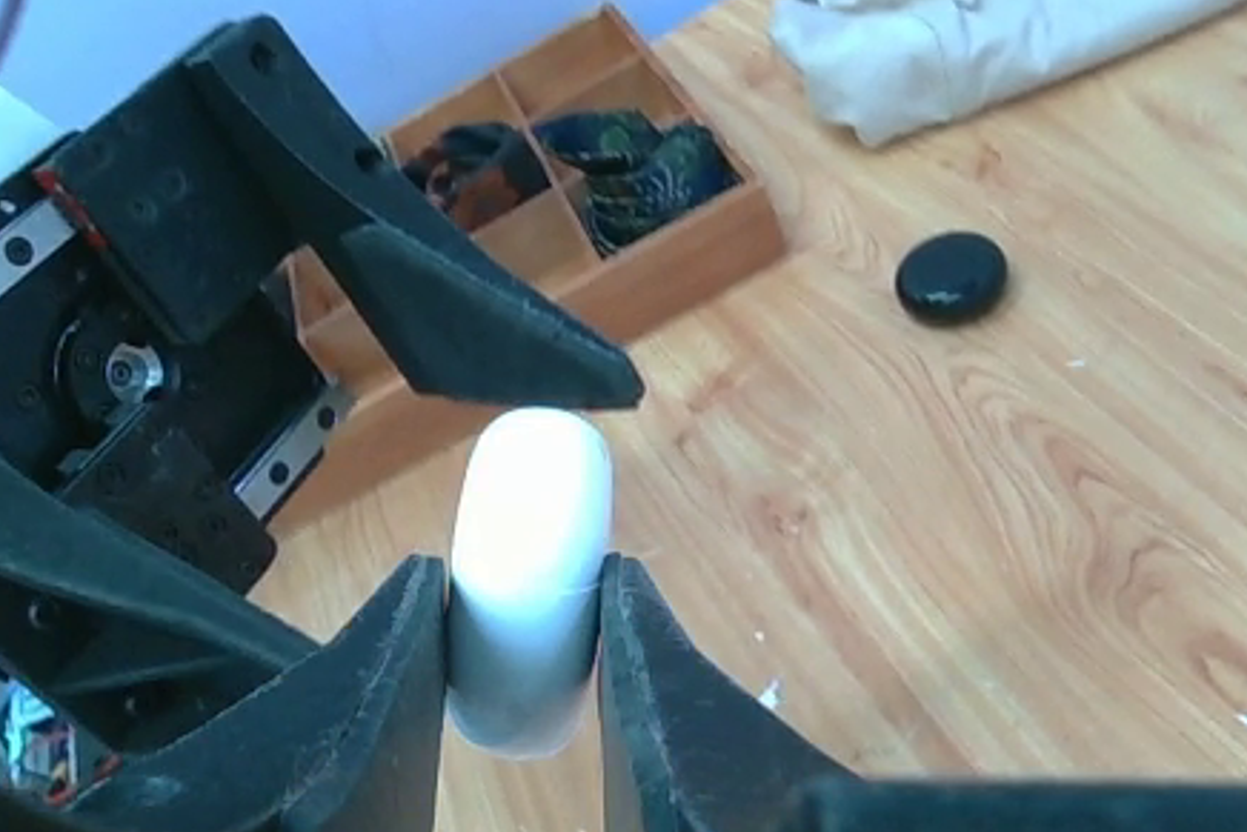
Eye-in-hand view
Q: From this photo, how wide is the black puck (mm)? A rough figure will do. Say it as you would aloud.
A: forty-eight millimetres
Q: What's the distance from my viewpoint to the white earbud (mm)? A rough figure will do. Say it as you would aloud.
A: one hundred thirty-seven millimetres
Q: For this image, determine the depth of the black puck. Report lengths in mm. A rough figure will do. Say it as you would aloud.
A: four hundred ninety-five millimetres
